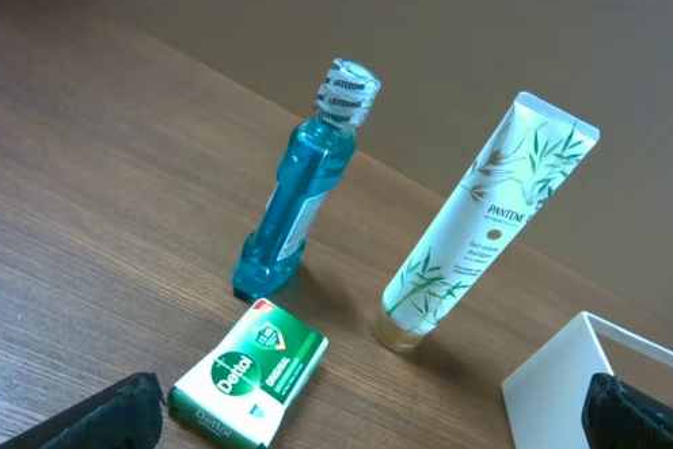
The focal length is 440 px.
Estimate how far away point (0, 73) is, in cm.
37.7
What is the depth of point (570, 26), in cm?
50.3
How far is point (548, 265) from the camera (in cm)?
63.1
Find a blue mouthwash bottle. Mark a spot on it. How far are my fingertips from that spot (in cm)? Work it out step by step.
Where the fingertips would meet: pixel (370, 395), depth ~ 9.5 cm
Blue mouthwash bottle: pixel (322, 145), depth ~ 25.9 cm
Ahead = object depth - fingertip depth = 25.9 - 9.5 = 16.4 cm
Right of the fingertips ~ -3.0 cm
Down from the fingertips ~ -8.9 cm
Straight-line distance = sqrt(ahead**2 + right**2 + down**2) = sqrt(16.4**2 + (-3.0)**2 + (-8.9)**2) = 18.9 cm
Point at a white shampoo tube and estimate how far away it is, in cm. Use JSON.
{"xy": [542, 141], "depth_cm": 26.5}
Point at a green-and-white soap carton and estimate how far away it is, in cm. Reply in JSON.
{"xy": [234, 394], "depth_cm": 23.1}
